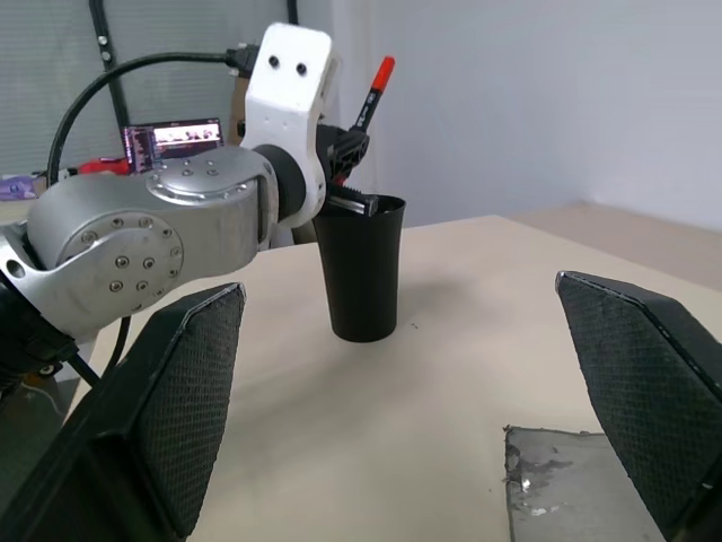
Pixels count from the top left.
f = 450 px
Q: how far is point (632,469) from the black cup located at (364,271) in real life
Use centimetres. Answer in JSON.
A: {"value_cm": 28.0}
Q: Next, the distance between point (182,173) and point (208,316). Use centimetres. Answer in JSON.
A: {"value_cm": 15.8}
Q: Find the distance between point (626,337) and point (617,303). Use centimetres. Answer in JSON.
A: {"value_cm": 0.6}
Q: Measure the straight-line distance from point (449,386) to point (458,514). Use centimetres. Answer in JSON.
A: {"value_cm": 10.3}
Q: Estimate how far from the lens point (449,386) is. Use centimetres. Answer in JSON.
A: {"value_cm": 31.2}
